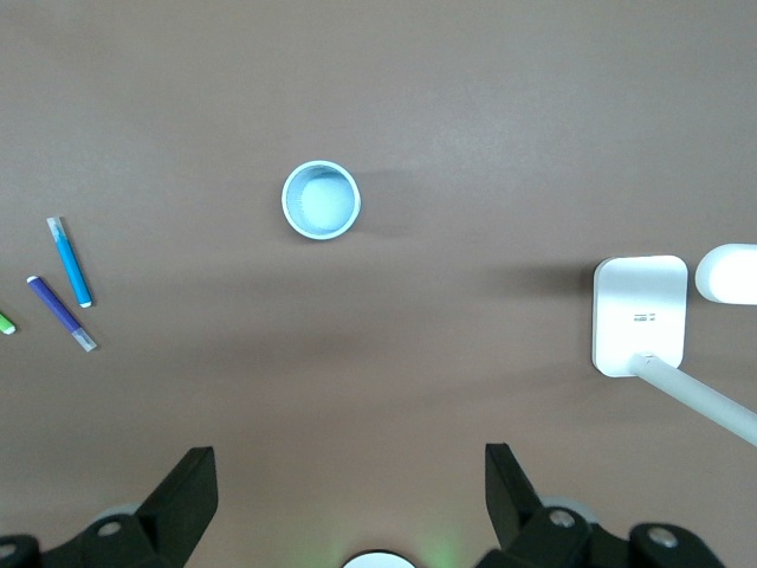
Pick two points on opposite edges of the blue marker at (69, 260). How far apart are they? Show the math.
True size ≈ 13.3 cm
Opposite edges: (53, 218), (87, 307)
Size in pixels = √((87 - 53)² + (307 - 218)²) = 95 px
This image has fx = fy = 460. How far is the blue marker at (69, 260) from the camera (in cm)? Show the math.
Depth = focal length · true size / size in pixels = 460 · 13.3 / 95 = 64.4 cm
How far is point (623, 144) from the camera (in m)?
0.594
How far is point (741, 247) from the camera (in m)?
0.305
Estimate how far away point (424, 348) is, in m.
0.656
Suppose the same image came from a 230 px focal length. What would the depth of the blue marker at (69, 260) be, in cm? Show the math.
Depth = focal length · true size / size in pixels = 230 · 13.3 / 95 = 32.2 cm
